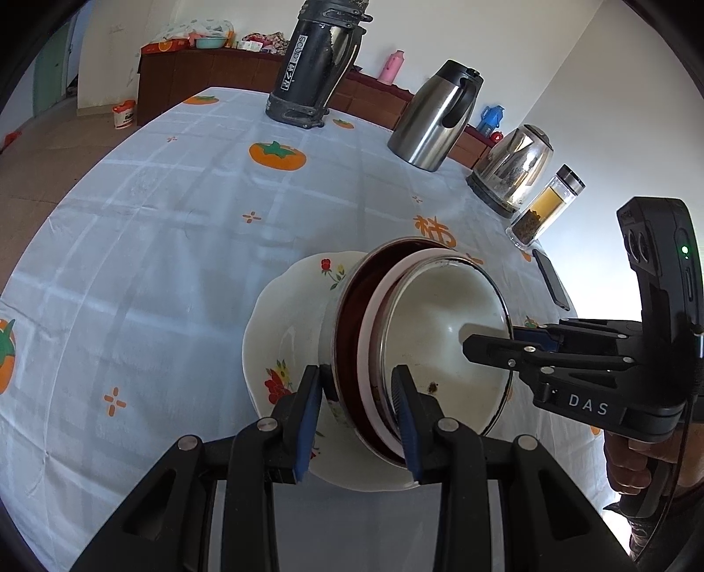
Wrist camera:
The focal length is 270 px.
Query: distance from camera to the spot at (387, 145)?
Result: 52.9 centimetres
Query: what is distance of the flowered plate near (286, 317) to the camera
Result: 17.6 centimetres
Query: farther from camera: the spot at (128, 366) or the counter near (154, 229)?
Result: the counter near (154, 229)
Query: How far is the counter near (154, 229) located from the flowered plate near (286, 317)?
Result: 17.3 centimetres
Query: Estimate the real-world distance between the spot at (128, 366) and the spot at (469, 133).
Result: 250.5 centimetres
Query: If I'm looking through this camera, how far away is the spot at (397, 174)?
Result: 44.9 centimetres
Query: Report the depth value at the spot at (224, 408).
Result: 15.6 centimetres
